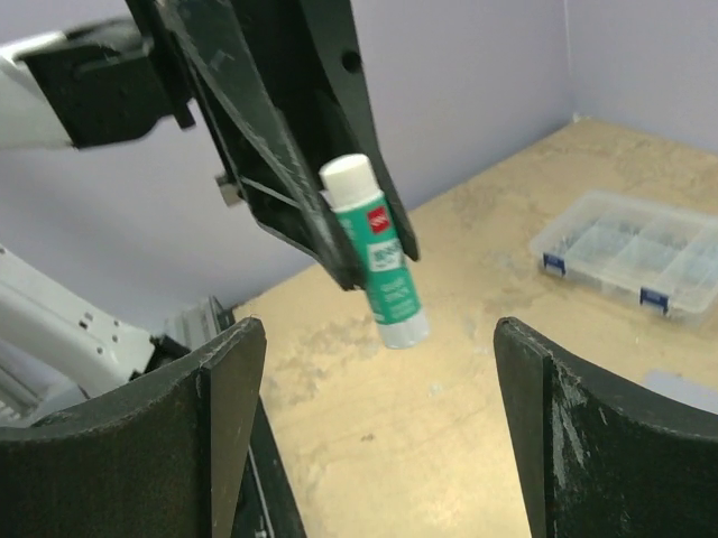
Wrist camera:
What distance is there between pixel x=545, y=216 and pixel x=477, y=181, in centimeters? A rough figure will do.
17
What distance is there between pixel x=139, y=487 and pixel x=156, y=191, in centimeters? A rough figure will do.
69
What distance is there between pixel x=714, y=336 and pixel x=450, y=218, in centimeters? A rough figure will do.
40
Which one is more distant from the lens: pixel x=545, y=216 or pixel x=139, y=487?
pixel x=545, y=216
